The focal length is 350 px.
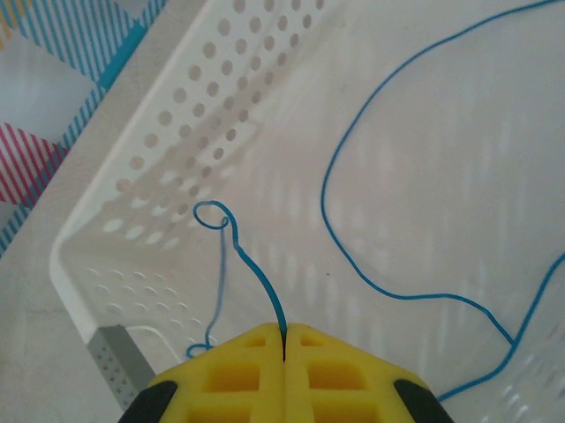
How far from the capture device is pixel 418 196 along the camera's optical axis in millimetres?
182

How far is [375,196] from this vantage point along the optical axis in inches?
7.61

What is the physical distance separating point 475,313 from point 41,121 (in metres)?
0.449

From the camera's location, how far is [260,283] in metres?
0.212

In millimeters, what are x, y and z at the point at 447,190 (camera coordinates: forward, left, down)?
(176, -86, -11)

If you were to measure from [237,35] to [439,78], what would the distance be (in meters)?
0.117

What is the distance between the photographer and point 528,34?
6.96 inches

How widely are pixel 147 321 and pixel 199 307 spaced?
0.046 m

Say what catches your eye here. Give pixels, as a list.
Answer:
- blue cable (261, 278)

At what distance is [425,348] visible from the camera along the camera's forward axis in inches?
6.39

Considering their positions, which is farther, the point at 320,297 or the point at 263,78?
the point at 263,78

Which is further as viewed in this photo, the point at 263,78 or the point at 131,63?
the point at 131,63

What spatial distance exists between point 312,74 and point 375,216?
0.363 feet

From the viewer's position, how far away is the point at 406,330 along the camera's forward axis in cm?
16.8

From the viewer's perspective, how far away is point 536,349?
14.3cm

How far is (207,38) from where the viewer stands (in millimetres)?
185

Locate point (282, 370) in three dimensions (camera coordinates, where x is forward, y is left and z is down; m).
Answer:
(0.067, -0.001, 0.031)

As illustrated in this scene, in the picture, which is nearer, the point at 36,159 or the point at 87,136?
the point at 87,136
